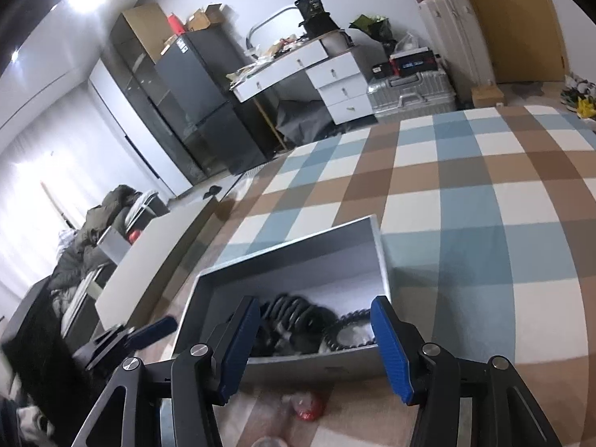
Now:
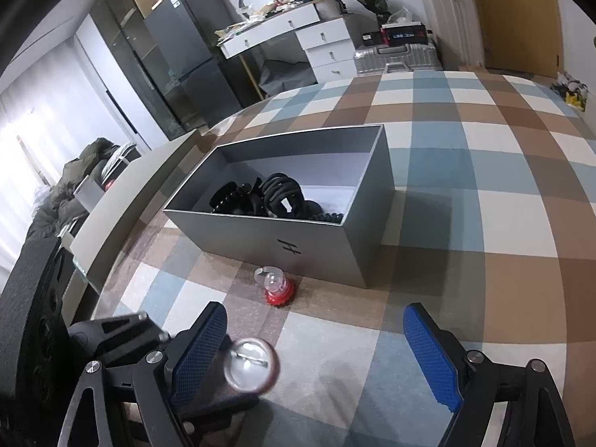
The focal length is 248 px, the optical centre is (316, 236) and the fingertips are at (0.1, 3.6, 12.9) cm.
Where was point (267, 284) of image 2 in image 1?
[296, 405]
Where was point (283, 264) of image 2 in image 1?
[309, 379]
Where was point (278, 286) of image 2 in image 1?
[306, 407]
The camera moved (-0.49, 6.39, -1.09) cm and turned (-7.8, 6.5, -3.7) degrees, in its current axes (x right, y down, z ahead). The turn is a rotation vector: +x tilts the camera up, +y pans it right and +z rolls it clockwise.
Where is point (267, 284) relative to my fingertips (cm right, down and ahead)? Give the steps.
Match in image 1: (296, 405)
Lens distortion: too large to triangulate
Depth by eye ≈ 16.7 cm
Right of the camera = (x − centre x) × depth ÷ focal length = (267 − 316) × 16.7 ÷ 248 = -3.3 cm
Down from the camera = (y − centre y) × depth ÷ focal length = (284 − 236) × 16.7 ÷ 248 = 3.2 cm
Offset = (right, down, depth) − fingertips = (-3.3, 3.2, 16.7) − (0.1, 3.6, 12.9) = (-3.4, -0.4, 3.8) cm
If I closed now, would that point be between the fingertips? no
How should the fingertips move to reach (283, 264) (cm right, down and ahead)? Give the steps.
Match in image 1: (309, 379)
Lens distortion: too large to triangulate
Depth by eye ≈ 17.9 cm
Right of the camera = (x − centre x) × depth ÷ focal length = (283 − 316) × 17.9 ÷ 248 = -2.4 cm
Down from the camera = (y − centre y) × depth ÷ focal length = (264 − 236) × 17.9 ÷ 248 = 2.0 cm
Offset = (right, down, depth) − fingertips = (-2.4, 2.0, 17.9) − (0.1, 3.6, 12.9) = (-2.5, -1.6, 5.0) cm
If I closed now, would that point be between the fingertips? no
